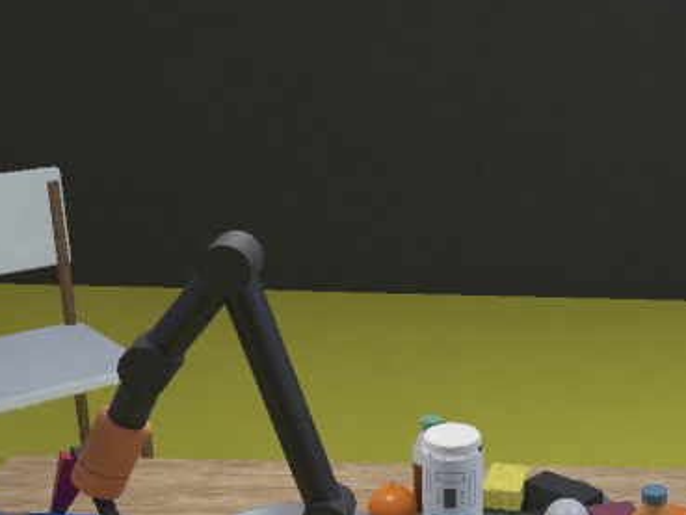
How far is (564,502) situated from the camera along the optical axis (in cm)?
147.9

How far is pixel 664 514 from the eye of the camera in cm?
126.9

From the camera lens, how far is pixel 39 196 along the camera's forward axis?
2.89m

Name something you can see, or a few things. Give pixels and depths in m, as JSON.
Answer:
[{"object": "box", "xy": [558, 489], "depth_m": 1.563}]

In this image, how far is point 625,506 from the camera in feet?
4.99

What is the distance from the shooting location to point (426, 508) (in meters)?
1.50

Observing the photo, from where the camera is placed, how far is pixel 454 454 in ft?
4.78
